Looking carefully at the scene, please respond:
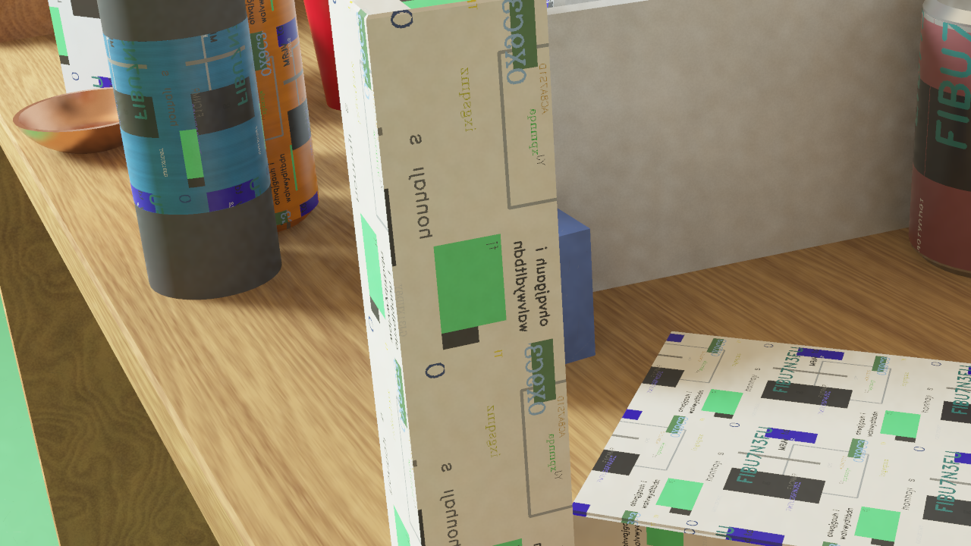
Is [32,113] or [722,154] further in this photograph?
[32,113]

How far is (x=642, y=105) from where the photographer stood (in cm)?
55.8

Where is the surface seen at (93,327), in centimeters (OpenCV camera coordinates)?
(-33.4, 4.6, 118.2)

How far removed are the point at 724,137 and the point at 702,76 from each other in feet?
0.10

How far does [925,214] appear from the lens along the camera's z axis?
576 mm

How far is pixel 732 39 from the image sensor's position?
22.03 inches

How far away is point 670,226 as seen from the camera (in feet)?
1.91

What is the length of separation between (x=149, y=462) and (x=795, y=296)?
32.40 inches

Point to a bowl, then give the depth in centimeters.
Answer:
(73,117), 84.0 centimeters

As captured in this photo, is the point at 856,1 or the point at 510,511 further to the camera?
the point at 856,1

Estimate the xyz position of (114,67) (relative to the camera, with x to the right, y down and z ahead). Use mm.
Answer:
(-153, -85, 572)

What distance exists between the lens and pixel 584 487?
424 millimetres

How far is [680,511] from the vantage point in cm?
40.8

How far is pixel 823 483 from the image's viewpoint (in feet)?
1.37

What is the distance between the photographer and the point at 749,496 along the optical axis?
1.355 ft

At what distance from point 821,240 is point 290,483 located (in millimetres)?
272

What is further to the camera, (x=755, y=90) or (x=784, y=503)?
(x=755, y=90)

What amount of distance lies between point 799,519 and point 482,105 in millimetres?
165
